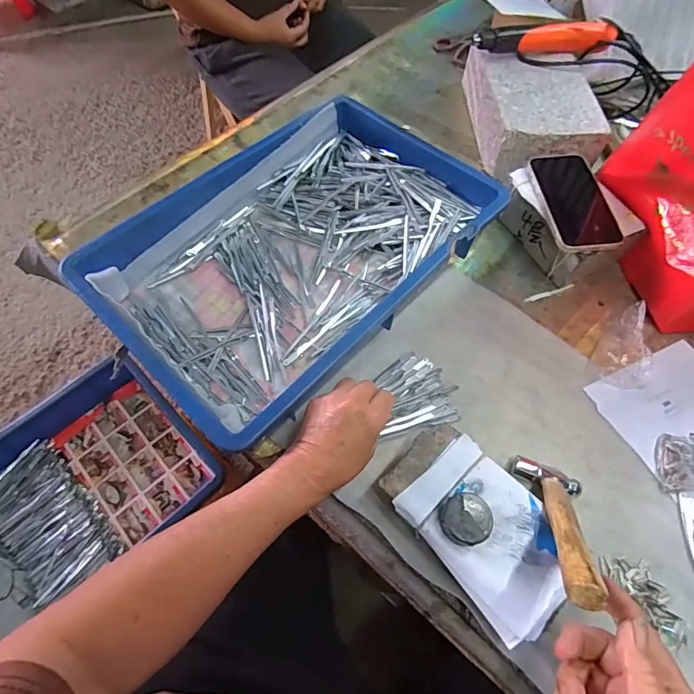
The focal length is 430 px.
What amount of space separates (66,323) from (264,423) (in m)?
0.960

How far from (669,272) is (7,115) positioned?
70.68 inches

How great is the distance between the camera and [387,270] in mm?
515

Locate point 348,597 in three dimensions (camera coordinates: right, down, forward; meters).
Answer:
(0.003, 0.455, 0.786)

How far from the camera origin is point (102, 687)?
9.91 inches

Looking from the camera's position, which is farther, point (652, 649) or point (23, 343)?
point (23, 343)

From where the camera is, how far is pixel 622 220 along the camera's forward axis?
497 millimetres

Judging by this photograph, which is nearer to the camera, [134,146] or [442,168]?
[442,168]

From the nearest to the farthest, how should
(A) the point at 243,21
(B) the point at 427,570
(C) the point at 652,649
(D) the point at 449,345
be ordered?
(C) the point at 652,649
(B) the point at 427,570
(D) the point at 449,345
(A) the point at 243,21

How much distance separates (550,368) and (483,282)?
12.9 cm

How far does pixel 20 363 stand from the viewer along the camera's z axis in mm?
1012

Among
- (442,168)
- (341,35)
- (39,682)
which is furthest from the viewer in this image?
(341,35)

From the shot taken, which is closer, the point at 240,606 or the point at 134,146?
the point at 240,606

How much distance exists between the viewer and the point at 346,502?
1.289ft

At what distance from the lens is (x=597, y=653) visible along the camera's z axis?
28.6 centimetres

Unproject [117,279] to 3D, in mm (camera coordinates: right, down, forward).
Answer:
(-244, -72, 453)

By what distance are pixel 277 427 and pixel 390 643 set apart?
52.9cm

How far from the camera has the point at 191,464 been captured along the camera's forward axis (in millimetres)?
678

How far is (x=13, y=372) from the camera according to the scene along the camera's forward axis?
999 millimetres

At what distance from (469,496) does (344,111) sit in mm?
507

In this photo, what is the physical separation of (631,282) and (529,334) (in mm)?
154

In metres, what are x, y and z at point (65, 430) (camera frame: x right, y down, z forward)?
(-0.445, 0.132, 0.679)

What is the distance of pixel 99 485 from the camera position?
2.153ft
